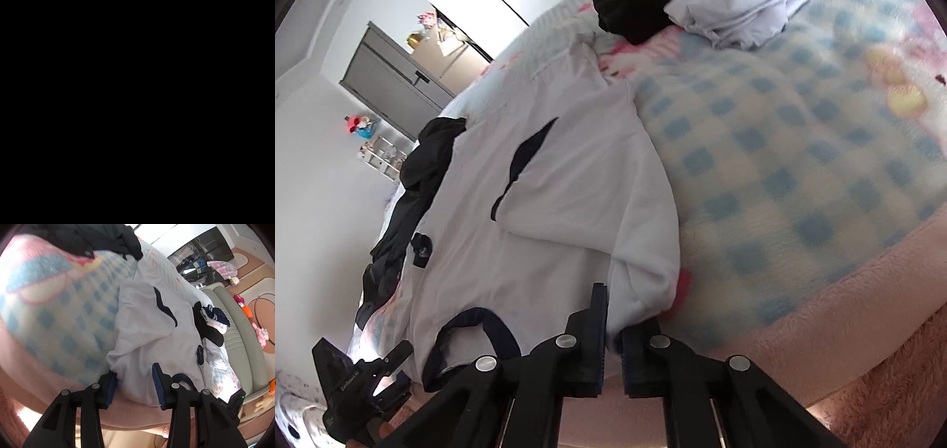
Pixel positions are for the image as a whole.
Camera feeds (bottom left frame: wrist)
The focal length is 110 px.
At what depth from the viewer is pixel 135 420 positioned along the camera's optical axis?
111mm

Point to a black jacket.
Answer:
[96,239]

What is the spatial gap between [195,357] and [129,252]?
41.9 cm

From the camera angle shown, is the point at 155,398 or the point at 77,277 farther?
the point at 155,398

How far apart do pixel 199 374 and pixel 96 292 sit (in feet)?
0.993

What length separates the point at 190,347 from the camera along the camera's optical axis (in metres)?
0.260

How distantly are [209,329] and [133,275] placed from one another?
1.578 feet

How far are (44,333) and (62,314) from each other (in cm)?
2.4

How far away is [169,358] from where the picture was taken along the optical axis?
17.7cm

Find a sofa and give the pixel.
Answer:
(240,331)

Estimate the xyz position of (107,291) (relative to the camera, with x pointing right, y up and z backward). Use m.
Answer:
(-0.041, 0.071, -0.145)

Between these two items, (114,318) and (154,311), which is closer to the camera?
(114,318)

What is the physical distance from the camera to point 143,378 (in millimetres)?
122

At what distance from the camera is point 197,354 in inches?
10.40

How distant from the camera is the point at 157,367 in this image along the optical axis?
105 millimetres

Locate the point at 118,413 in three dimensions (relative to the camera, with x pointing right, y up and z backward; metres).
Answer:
(-0.018, -0.084, -0.097)

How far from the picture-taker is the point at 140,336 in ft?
0.430

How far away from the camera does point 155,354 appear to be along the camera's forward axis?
15.3 centimetres
